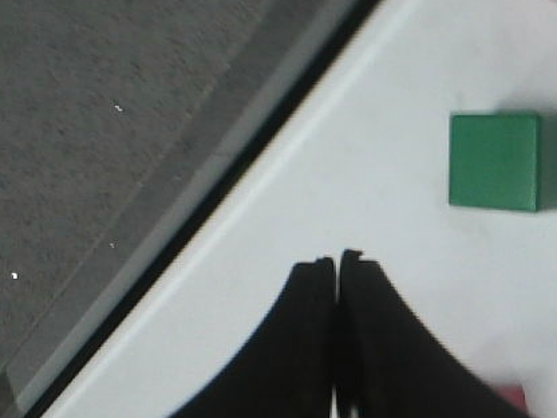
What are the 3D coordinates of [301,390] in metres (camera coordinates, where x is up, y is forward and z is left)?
(-0.021, 0.078, -0.003)

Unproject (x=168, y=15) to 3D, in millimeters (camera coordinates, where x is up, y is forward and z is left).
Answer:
(126, 426, 72)

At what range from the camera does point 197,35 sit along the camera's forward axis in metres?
0.41

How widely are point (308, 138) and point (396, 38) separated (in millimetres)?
101

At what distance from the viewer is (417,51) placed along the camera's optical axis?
409mm

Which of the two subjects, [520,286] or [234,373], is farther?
[520,286]

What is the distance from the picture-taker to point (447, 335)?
0.41 m

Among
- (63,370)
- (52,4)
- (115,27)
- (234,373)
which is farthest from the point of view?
(63,370)

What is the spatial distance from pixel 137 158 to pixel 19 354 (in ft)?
0.70

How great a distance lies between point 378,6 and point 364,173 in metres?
0.11

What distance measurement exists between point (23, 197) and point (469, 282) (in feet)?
1.18

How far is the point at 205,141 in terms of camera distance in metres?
0.44

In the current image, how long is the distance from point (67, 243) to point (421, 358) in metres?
0.46

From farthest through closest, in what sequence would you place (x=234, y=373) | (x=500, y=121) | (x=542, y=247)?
1. (x=542, y=247)
2. (x=500, y=121)
3. (x=234, y=373)

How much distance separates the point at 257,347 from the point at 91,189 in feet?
1.38

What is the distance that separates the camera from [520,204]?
0.32 metres

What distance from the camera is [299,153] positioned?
48.3 centimetres

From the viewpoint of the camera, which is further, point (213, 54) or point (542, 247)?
point (213, 54)

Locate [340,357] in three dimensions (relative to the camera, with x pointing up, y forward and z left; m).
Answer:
(-0.023, 0.106, -0.010)

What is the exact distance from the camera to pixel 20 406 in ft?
2.14

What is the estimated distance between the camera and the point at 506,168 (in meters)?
0.32

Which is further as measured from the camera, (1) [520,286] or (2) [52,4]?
(2) [52,4]

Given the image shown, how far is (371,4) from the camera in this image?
0.43m
